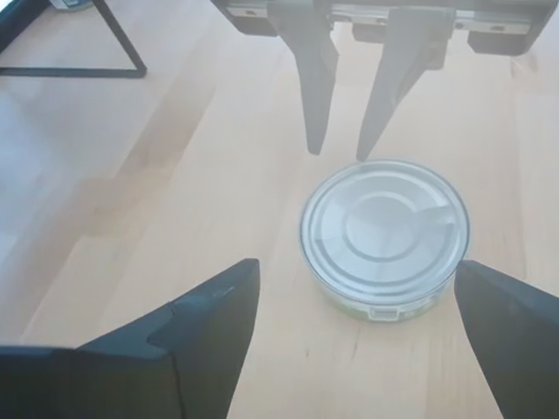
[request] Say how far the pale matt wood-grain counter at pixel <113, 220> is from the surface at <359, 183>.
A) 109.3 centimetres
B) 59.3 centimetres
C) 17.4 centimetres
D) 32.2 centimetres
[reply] C
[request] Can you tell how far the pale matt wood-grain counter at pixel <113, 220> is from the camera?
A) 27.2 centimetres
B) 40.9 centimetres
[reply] A
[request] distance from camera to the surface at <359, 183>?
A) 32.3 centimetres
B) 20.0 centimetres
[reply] B
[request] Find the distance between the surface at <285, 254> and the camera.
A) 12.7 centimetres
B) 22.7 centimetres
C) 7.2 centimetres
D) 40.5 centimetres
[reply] B
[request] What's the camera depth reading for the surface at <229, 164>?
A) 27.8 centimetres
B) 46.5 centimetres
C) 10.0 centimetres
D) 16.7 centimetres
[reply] A
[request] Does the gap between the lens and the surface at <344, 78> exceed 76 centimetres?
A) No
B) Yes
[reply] A
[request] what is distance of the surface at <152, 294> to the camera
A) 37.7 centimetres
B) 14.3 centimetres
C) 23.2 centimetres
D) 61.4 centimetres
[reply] C
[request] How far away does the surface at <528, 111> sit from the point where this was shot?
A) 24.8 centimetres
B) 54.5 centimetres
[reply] A
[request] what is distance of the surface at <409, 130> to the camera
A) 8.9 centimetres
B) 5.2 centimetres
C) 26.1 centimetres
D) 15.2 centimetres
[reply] C
